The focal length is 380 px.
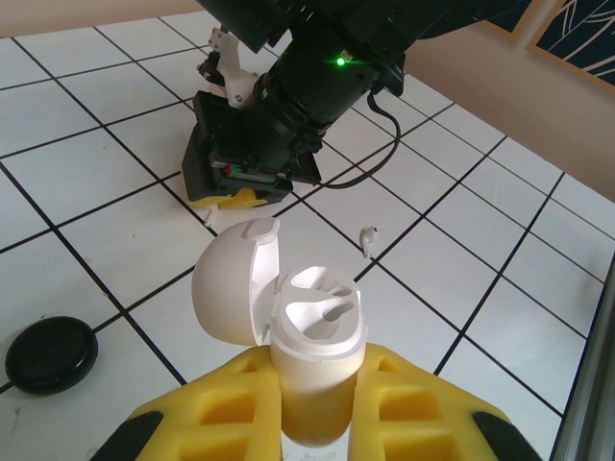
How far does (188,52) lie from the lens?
1.752 ft

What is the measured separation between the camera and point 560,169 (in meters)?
0.633

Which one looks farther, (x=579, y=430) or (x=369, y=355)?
(x=579, y=430)

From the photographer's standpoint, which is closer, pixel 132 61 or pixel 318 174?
pixel 318 174

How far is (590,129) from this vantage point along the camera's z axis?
0.584m

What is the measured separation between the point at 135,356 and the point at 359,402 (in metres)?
0.239

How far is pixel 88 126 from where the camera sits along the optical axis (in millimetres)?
393

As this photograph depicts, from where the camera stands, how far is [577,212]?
1.675 feet

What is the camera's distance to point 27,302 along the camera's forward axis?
26.7 centimetres

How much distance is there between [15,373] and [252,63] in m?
0.476

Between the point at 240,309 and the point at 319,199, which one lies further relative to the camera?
the point at 319,199

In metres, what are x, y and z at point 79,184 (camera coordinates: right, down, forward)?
(-0.206, -0.043, 0.343)

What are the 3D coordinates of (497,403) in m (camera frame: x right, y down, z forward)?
(0.154, 0.138, 0.303)

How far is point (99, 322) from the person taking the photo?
0.271 metres

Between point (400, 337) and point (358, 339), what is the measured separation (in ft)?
0.853

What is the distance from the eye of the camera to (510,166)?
0.545m

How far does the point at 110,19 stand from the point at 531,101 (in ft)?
2.169

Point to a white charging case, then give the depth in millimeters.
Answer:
(315,322), 86 millimeters
